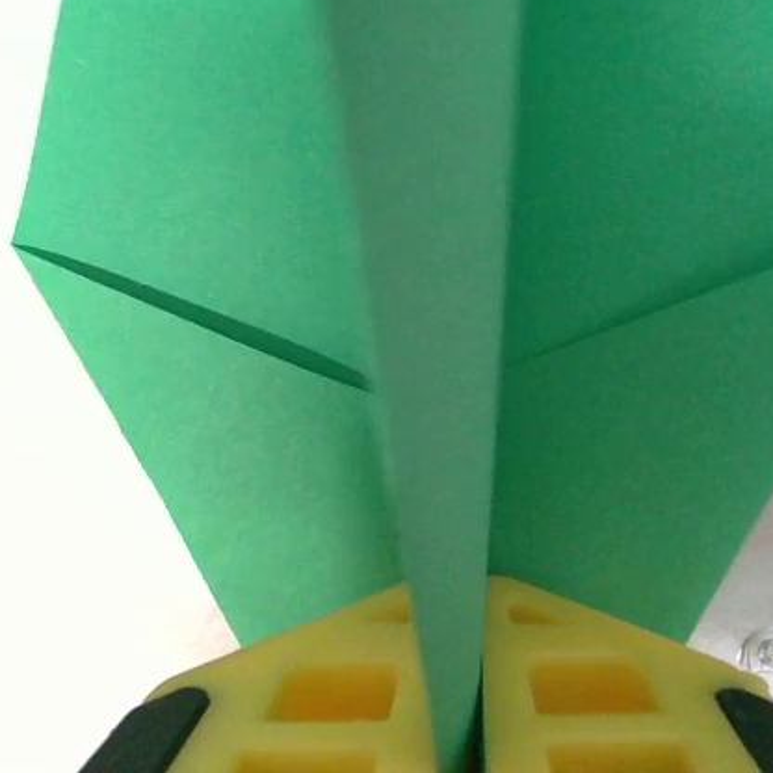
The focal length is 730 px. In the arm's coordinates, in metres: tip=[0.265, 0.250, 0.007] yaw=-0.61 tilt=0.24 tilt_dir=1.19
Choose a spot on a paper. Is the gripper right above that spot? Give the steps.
Paper: pixel (309, 197)
Spot straight below the gripper: (466, 608)
Error right in the image ≈ -0.017 m
Error up in the image ≈ 0.052 m
Image right, in the arm's axes = (cos(yaw), sin(yaw)) = (cos(-0.61), sin(-0.61)) = (0.820, -0.573)
Image up, in the arm's axes = (-sin(yaw), cos(yaw)) = (0.573, 0.820)
Move = error right × image right + error up × image up = -0.017 × (0.820, -0.573) + 0.052 × (0.573, 0.820) = (0.016, 0.052) m
Target = tip + move = (0.265, 0.250) + (0.016, 0.052) = (0.281, 0.302) m
Length of the move = √(0.016² + 0.052²) = 0.054 m
Lined up (within 0.02 m)? 0.054 ≥ 0.02, so no
